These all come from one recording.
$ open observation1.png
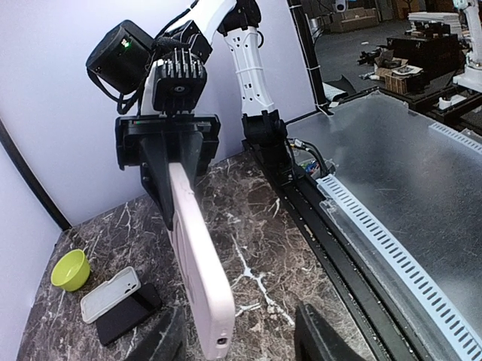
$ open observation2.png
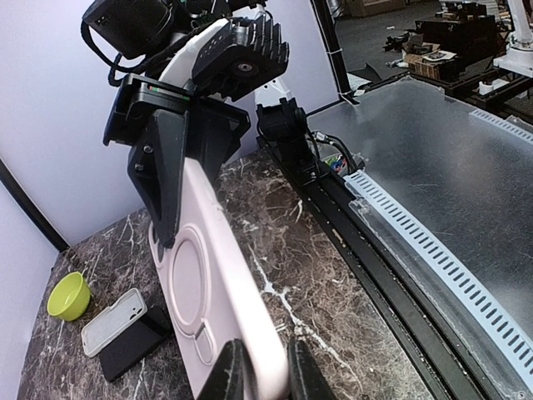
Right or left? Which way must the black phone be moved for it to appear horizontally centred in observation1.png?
Right.
